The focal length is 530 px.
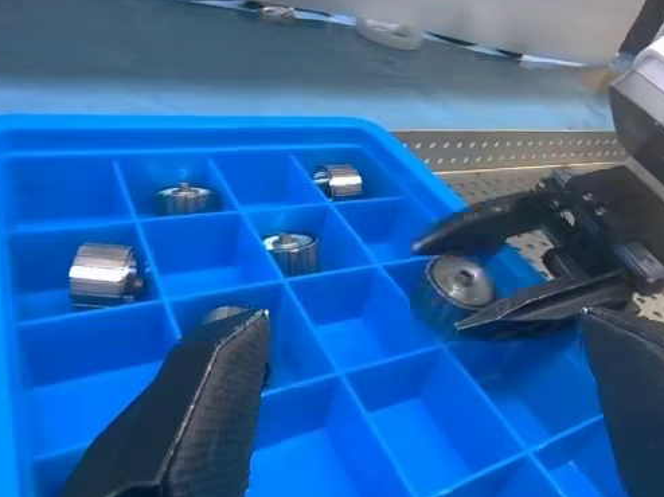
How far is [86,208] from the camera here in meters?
0.278

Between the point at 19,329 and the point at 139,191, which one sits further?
the point at 139,191

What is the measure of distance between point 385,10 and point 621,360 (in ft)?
2.383

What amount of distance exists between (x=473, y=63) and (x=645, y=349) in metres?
0.732

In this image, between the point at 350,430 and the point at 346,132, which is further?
the point at 346,132

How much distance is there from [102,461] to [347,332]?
207 mm

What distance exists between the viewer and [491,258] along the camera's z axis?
0.270 m

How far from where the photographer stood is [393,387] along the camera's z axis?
0.732 ft

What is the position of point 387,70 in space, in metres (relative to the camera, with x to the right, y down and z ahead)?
(0.066, -0.209, 0.628)

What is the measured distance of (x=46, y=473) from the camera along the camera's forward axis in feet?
0.502

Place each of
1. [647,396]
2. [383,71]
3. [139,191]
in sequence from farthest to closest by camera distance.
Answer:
[383,71], [139,191], [647,396]

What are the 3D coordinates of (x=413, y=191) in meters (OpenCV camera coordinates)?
(0.049, -0.033, 0.315)

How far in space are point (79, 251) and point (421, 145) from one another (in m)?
0.279

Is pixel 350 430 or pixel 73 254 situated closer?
pixel 350 430

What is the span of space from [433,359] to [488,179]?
0.917 feet

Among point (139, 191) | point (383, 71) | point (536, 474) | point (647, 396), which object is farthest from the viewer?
point (383, 71)

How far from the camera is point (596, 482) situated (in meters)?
0.217

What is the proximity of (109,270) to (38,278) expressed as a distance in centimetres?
3.7

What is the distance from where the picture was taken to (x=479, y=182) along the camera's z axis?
45.6 centimetres

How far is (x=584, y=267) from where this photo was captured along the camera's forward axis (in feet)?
0.766

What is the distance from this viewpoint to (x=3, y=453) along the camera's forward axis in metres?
0.135

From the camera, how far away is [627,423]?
0.081m

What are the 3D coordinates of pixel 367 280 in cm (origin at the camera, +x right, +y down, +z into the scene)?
(1.8, 1.6, 26.3)
